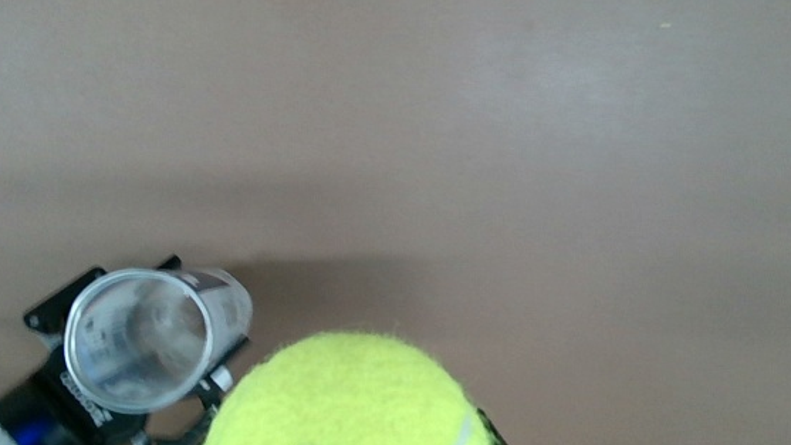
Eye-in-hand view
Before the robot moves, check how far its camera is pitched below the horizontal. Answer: 80°
